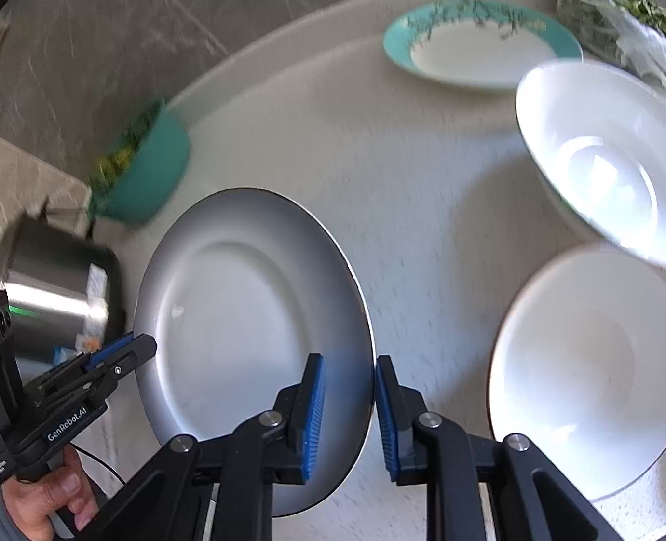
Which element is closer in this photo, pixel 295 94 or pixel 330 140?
pixel 330 140

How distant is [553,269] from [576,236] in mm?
83

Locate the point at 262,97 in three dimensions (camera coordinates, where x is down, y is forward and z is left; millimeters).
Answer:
(-229, 333, 95)

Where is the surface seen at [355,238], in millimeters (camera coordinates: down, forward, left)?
(-23, 209, -16)

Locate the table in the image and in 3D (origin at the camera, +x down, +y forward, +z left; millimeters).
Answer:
(432, 205), at (-45, 191, -67)

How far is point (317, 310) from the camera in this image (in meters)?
0.149

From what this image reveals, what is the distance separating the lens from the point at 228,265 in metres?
0.186

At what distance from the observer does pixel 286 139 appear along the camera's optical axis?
0.278 metres

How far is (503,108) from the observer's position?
0.188 m

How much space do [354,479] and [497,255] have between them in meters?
0.172

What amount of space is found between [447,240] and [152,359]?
253 mm

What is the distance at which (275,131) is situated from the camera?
0.292 meters

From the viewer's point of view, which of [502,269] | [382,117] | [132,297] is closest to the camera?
[502,269]

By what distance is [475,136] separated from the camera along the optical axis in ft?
0.631

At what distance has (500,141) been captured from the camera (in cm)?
18.3

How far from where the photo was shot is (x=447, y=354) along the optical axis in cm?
16.0

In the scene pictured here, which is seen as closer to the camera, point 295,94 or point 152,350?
point 152,350

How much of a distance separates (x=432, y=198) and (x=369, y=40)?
10.18 inches
